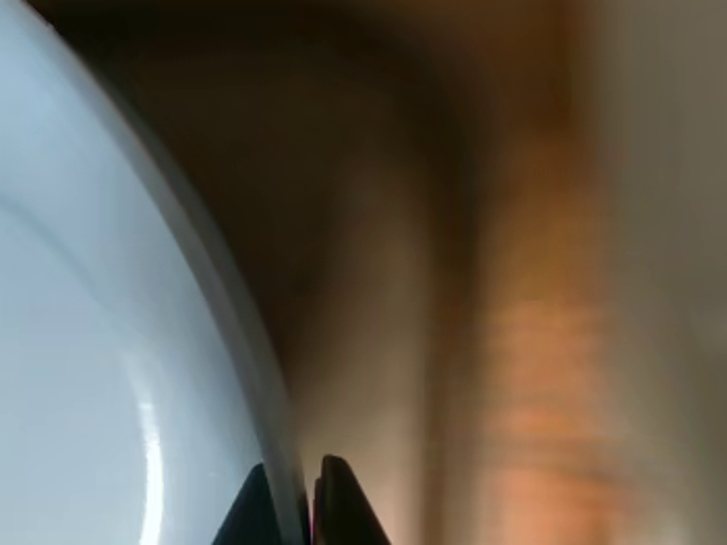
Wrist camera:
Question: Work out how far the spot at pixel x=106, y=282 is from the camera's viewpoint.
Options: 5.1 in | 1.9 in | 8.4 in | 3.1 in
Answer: 5.1 in

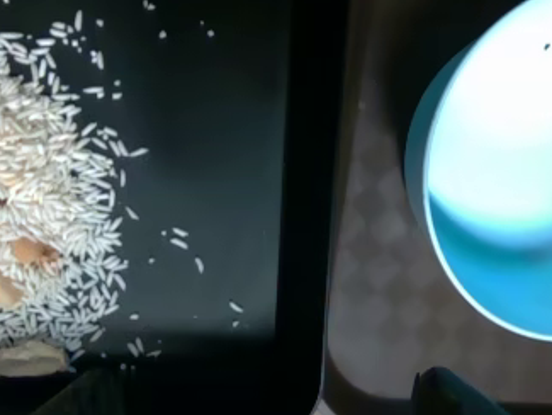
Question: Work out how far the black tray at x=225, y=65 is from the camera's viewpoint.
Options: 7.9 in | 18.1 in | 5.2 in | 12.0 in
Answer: 7.9 in

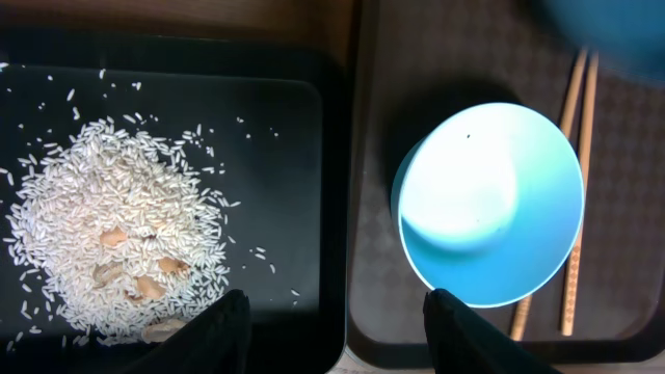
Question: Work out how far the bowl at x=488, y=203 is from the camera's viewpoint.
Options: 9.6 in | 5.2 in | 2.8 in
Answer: 9.6 in

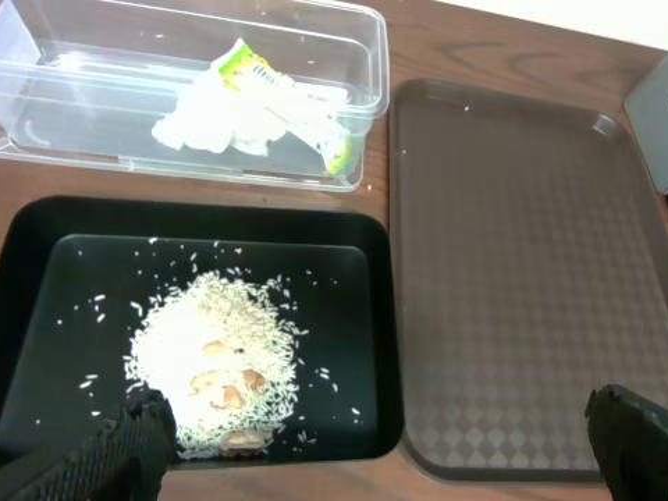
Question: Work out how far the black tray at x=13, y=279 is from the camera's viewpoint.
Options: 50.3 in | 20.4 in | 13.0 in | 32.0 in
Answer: 13.0 in

